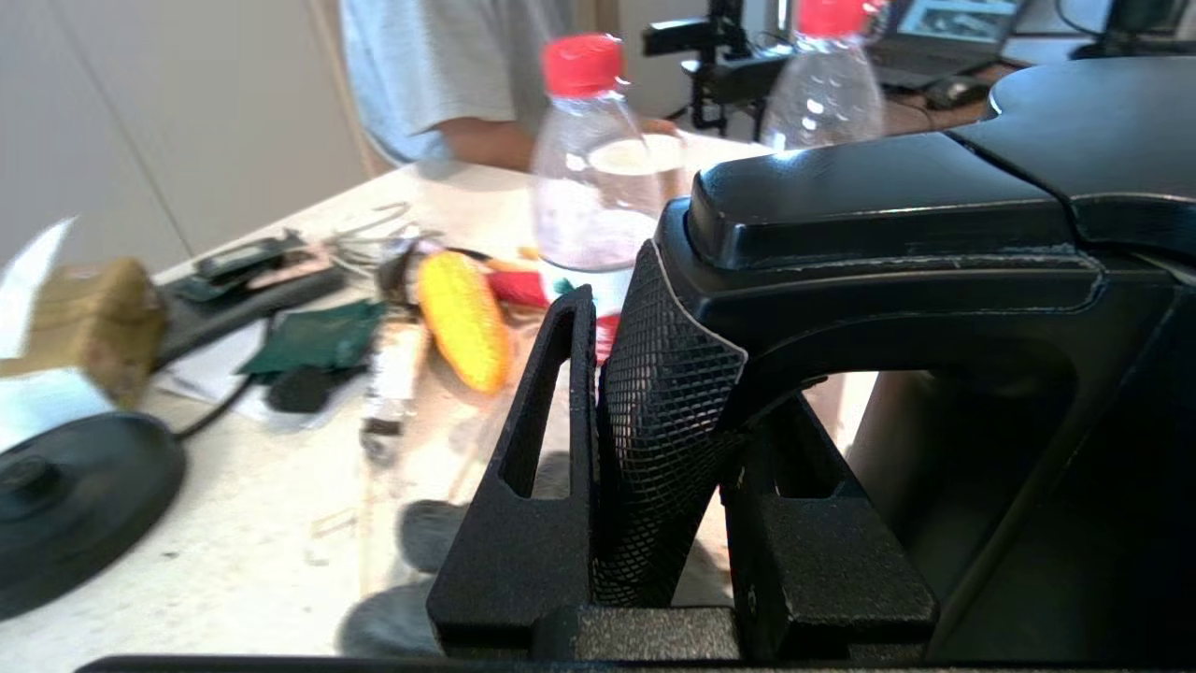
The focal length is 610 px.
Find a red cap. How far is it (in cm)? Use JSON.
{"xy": [583, 57], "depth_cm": 24.3}
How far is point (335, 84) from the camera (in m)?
1.619
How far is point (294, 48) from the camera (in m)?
1.516
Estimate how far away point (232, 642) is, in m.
0.273
